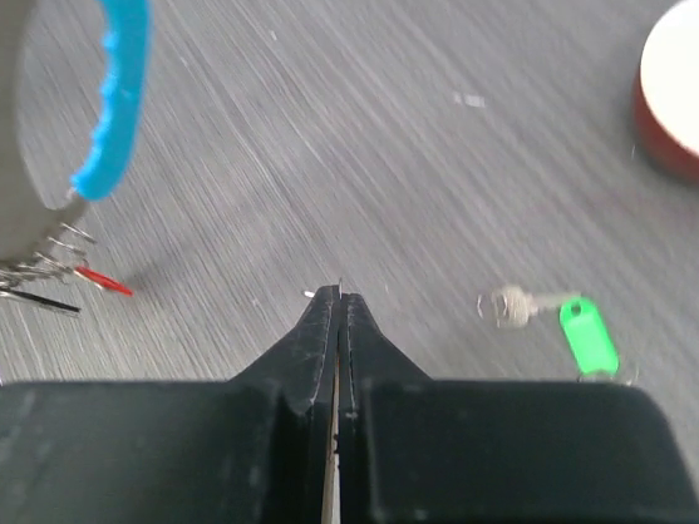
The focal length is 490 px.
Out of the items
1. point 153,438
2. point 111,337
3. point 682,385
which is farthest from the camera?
point 111,337

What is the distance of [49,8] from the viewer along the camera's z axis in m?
0.41

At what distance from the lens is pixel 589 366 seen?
28.4 cm

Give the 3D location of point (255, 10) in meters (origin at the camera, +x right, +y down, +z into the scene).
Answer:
(-0.076, -0.202, 0.386)

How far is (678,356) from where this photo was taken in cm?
28.3

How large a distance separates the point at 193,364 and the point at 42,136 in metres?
0.22

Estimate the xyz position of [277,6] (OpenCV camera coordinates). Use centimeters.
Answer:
(-5.7, -20.4, 38.4)

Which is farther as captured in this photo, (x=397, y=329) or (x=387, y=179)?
(x=387, y=179)

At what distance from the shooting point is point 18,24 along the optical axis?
168 millimetres

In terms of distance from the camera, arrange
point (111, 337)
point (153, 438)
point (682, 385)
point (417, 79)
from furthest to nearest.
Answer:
point (417, 79) > point (111, 337) > point (682, 385) > point (153, 438)

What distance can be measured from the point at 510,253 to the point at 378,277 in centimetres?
8.4

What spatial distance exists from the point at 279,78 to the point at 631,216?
26.2cm

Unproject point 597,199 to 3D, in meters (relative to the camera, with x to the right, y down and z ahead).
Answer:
(0.160, -0.040, 0.314)

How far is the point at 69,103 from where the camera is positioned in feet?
1.25

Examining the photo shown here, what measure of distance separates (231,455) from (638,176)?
0.35 m

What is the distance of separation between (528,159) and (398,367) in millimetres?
277

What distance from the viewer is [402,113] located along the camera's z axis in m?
0.35

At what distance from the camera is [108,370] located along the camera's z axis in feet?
1.05

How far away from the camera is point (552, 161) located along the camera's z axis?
0.32 m

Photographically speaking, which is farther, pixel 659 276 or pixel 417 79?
pixel 417 79

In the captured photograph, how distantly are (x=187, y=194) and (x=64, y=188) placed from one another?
3.86 inches

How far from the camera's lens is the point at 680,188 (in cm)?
31.0

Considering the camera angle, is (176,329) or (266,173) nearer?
(176,329)
